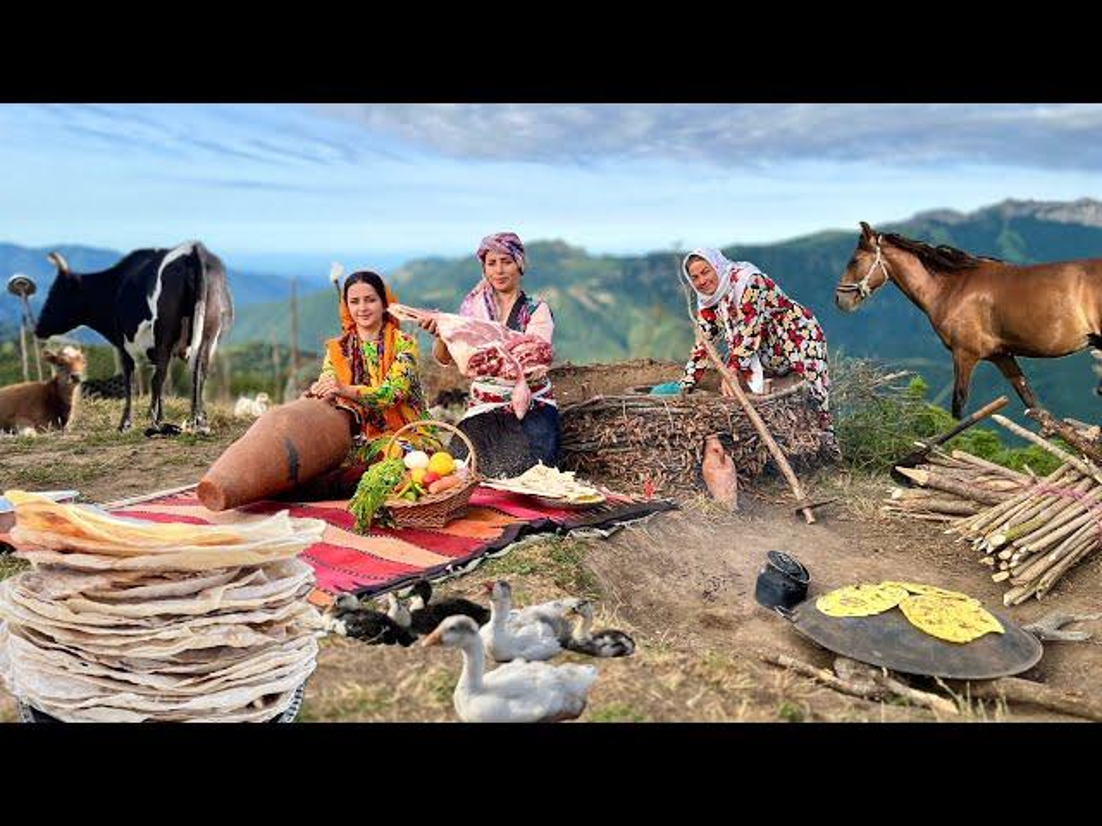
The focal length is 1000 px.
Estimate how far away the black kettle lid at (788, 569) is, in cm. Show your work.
Opposite edges: (766, 554), (810, 577)
True size ~ 26.6 cm
Size in the image = sqrt((810 - 766)**2 + (577 - 554)**2) = 50 px
Depth = focal length * true size / size in the image = 1000 * 26.6 / 50 = 532.0 cm
